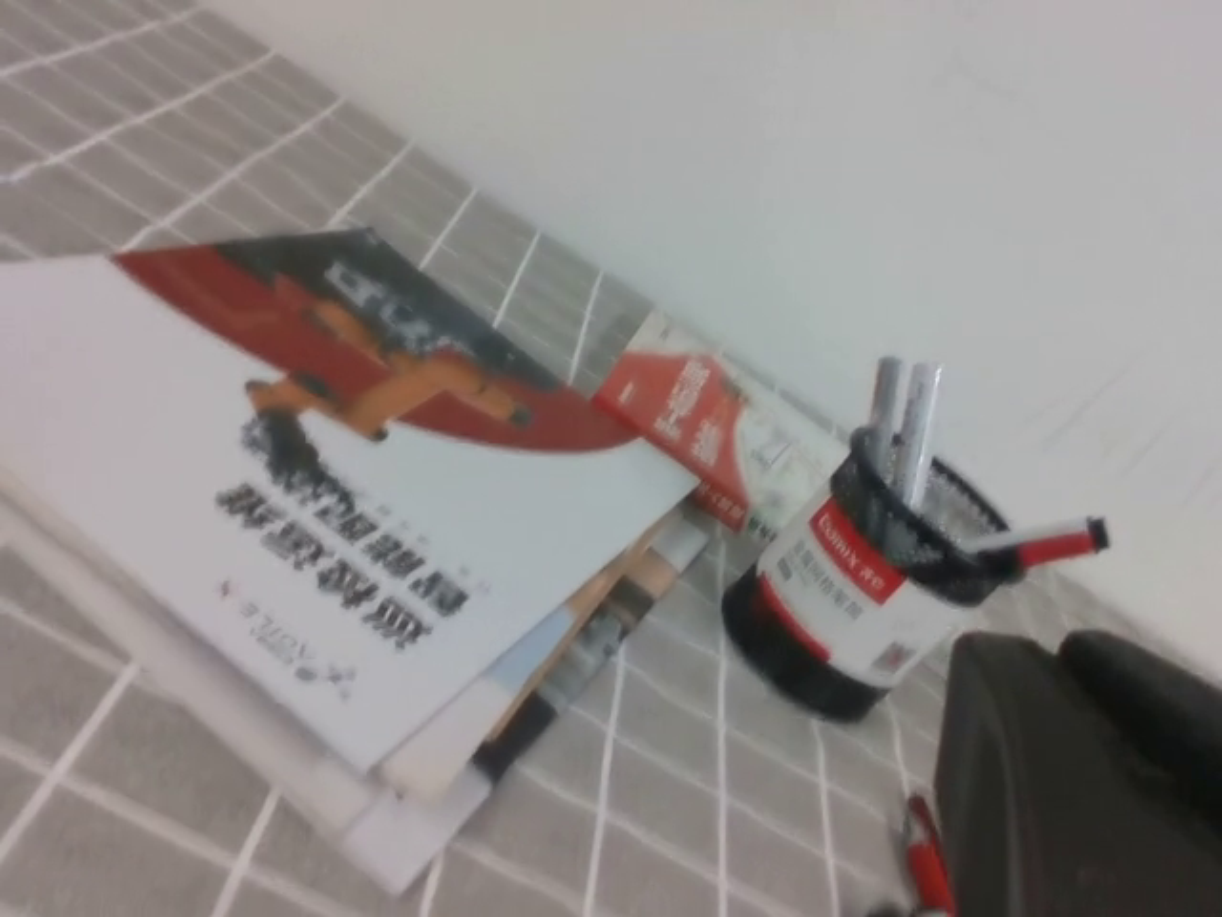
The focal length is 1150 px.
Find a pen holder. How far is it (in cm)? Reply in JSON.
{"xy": [863, 583], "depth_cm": 47.1}
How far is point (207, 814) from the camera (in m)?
0.29
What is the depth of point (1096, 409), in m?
0.79
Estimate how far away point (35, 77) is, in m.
0.55
